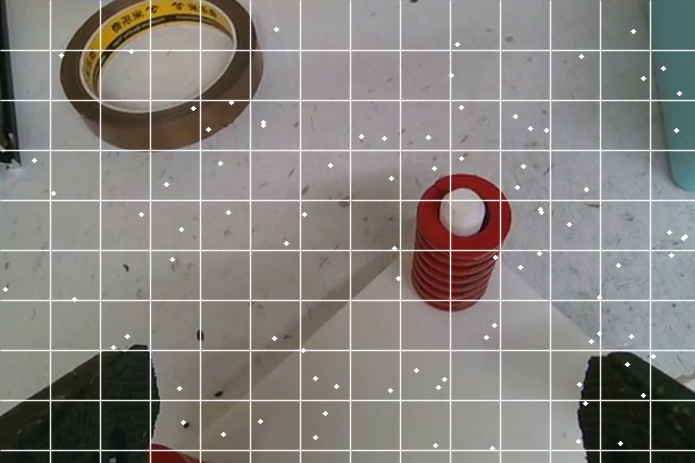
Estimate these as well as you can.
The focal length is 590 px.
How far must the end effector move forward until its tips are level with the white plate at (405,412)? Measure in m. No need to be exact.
0.08 m from the fingertips.

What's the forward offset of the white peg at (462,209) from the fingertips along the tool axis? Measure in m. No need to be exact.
0.09 m forward.

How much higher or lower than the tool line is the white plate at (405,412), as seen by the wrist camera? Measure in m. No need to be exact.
Jog 0.10 m down.

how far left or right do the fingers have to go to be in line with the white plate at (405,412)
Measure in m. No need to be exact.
Maybe 0.01 m right.

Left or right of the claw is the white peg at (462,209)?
Should be right.

